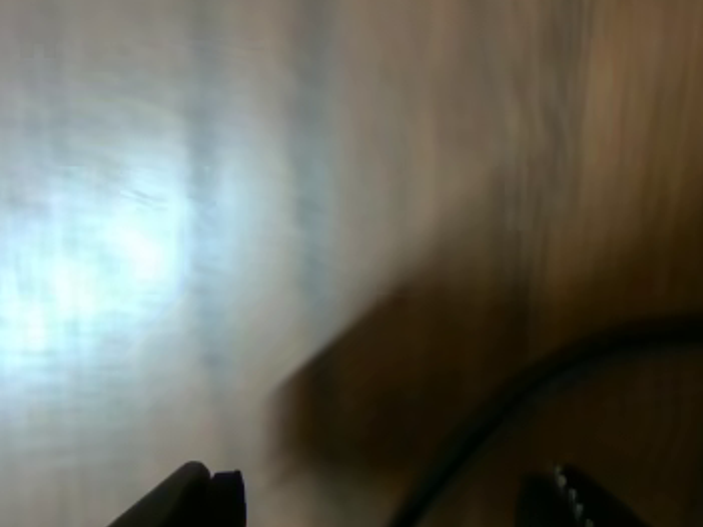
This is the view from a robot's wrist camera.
Prompt: how much behind point (629,299) is point (35,463)
Answer in cm. Just the number.
Response: 2.0

Prompt: Need depth of point (259,291) from the camera. Answer in cm. Just the number.
Response: 10.8

Prompt: Straight-line distance, point (259,291) to point (389,101) (cm)? Just the number.
Response: 3.7

Prompt: how about point (19,315), is it farther than 6 centimeters from the camera
Response: Yes

Prompt: In this image, is point (343,299) over 6 centimeters away from the camera?
Response: Yes

Prompt: Tell me the distance between the camera and point (389,101). Answer in cm. Just the number.
Response: 9.9

